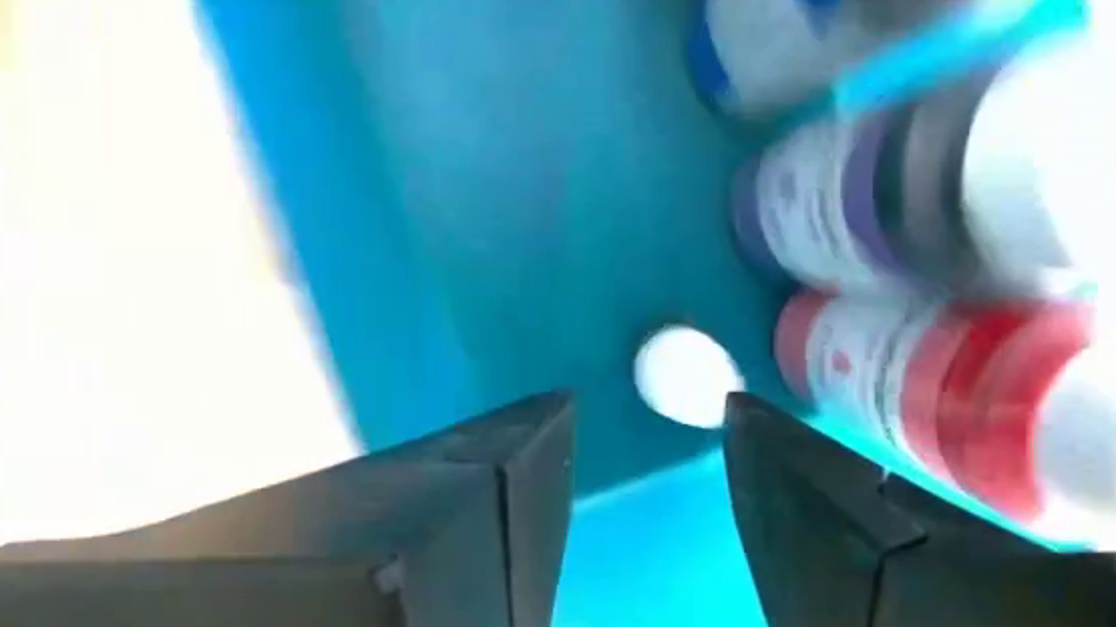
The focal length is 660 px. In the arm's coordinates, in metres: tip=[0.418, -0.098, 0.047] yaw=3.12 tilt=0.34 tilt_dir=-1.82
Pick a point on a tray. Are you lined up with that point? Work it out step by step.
Tray: pixel (644, 425)
Spot straight below the gripper: (629, 387)
Gap right in the picture ~ 0.005 m
Gap up in the picture ~ -0.010 m
Picture right, in the arm's axes = (cos(yaw), sin(yaw)) = (cos(3.12), sin(3.12)) = (-1.000, 0.022)
Picture up, in the arm's axes = (-sin(yaw), cos(yaw)) = (-0.022, -1.000)
Move = gap right * picture right + gap up * picture up = 0.005 * (-1.000, 0.022) + (-0.010) * (-0.022, -1.000) = (-0.005, 0.010) m
New position = tip + move = (0.418, -0.098) + (-0.005, 0.010) = (0.413, -0.088) m
Distance to move = sqrt((-0.005)**2 + 0.010**2) = 0.011 m
Lined up (within 0.02 m)? 0.011 < 0.02, so yes
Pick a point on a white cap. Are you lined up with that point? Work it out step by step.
White cap: pixel (684, 372)
Spot straight below the gripper: (629, 387)
Gap right in the picture ~ 0.011 m
Gap up in the picture ~ 0.004 m
Picture right, in the arm's axes = (cos(yaw), sin(yaw)) = (cos(3.12), sin(3.12)) = (-1.000, 0.022)
Picture up, in the arm's axes = (-sin(yaw), cos(yaw)) = (-0.022, -1.000)
Move = gap right * picture right + gap up * picture up = 0.011 * (-1.000, 0.022) + 0.004 * (-0.022, -1.000) = (-0.011, -0.004) m
New position = tip + move = (0.418, -0.098) + (-0.011, -0.004) = (0.407, -0.102) m
Distance to move = sqrt((-0.011)**2 + (-0.004)**2) = 0.012 m
Lined up (within 0.02 m)? 0.012 < 0.02, so yes
